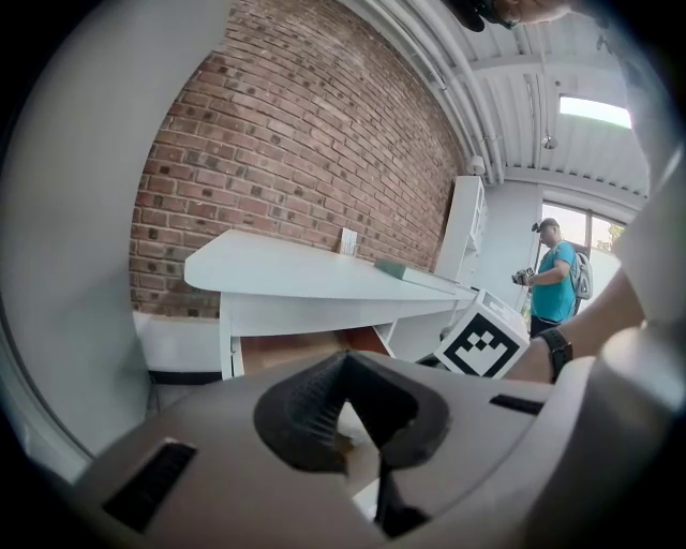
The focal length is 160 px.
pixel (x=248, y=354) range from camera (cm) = 25.6
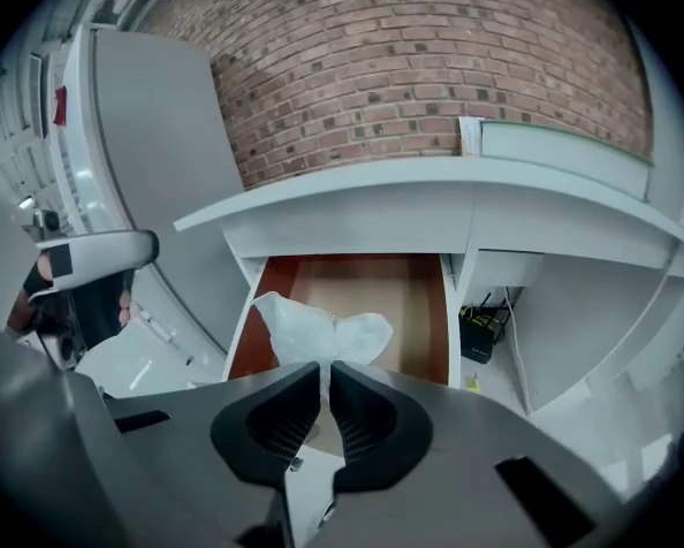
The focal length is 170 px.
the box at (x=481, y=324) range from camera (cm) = 65.6
